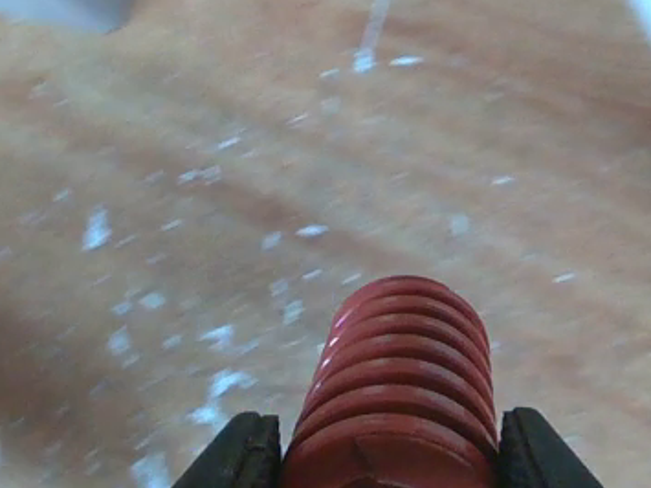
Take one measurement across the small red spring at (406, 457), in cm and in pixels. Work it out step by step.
Real size ≈ 2.6 cm
Edges: (286, 457), (496, 457)
Size in the image = 496 - 286 = 210 px
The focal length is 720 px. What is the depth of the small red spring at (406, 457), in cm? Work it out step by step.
Distance = focal length × real size / size in the image = 720 × 2.6 / 210 = 8.9 cm
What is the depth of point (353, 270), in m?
0.299
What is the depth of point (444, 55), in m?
0.313
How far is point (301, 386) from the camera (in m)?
0.293
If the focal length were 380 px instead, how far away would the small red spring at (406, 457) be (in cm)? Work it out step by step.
Distance = focal length × real size / size in the image = 380 × 2.6 / 210 = 4.7 cm
